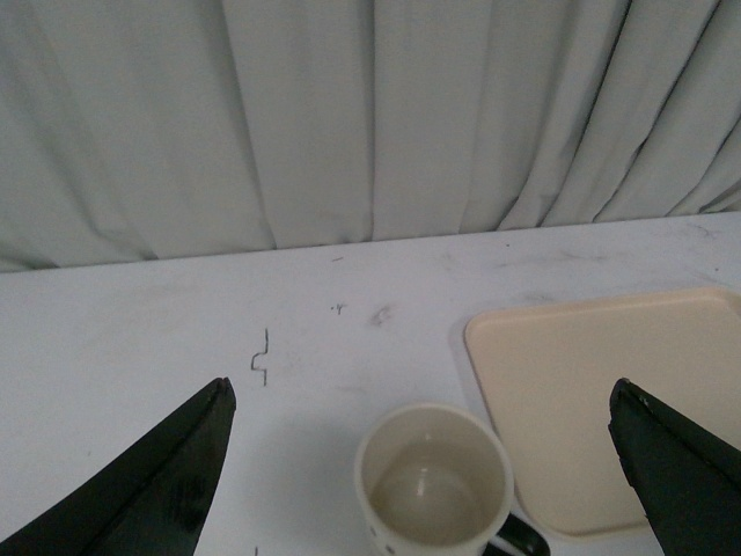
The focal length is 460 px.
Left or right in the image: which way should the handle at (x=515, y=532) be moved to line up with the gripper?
left

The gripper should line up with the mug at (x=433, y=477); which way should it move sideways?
right

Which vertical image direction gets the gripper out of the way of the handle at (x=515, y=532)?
up

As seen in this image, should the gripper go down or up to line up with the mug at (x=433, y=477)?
down

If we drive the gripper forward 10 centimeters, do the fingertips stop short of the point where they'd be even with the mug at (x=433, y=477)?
yep

